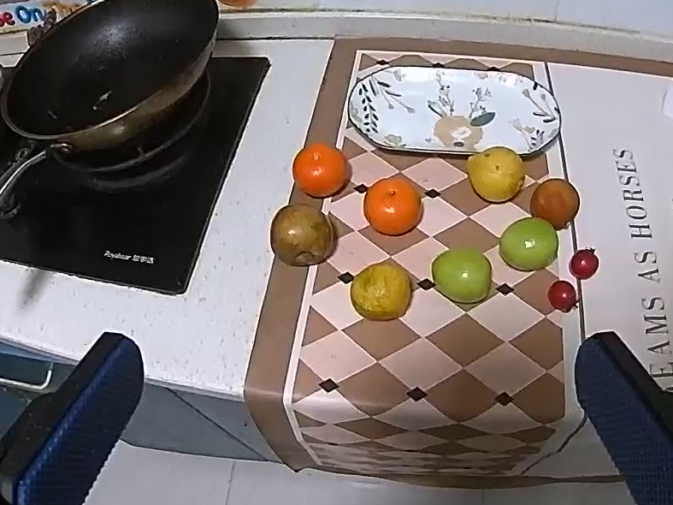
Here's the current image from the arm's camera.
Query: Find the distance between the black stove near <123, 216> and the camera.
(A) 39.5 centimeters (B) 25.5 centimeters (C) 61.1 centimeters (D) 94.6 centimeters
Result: (C)
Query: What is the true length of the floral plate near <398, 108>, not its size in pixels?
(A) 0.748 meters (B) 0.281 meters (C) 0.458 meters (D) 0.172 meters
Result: (B)
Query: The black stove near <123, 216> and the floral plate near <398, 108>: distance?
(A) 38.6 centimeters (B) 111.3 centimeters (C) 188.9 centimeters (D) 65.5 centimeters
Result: (A)
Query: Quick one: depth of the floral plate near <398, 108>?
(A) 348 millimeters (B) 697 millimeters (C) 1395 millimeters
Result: (B)
